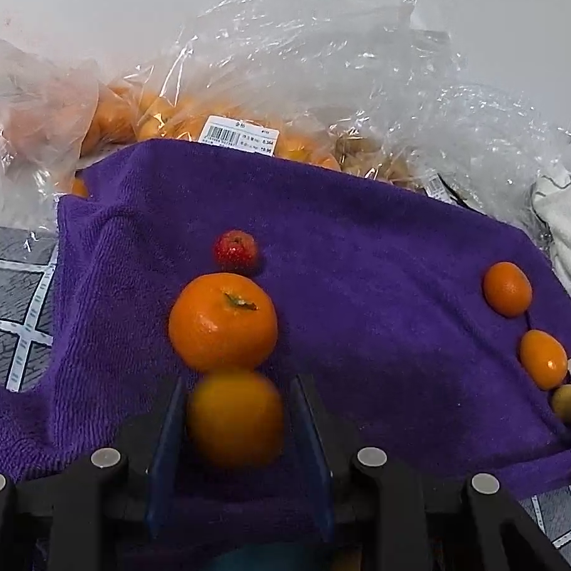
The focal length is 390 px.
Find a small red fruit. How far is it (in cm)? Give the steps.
Position in the image: (235, 250)
Endpoints: (213, 247), (259, 254)
Size in the image = √((259 - 213)² + (254 - 247)²) = 47 px
Physical size ≈ 2.3 cm
Depth = focal length · physical size / size in the image = 390 · 2.3 / 47 = 19.1 cm
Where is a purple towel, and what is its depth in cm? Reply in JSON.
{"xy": [369, 259], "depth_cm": 23.9}
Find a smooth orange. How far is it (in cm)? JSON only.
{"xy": [234, 419], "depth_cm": 10.9}
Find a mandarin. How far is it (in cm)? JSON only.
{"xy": [223, 321], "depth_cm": 13.6}
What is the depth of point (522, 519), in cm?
5.0
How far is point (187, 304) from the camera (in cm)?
14.2
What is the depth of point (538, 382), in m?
0.181
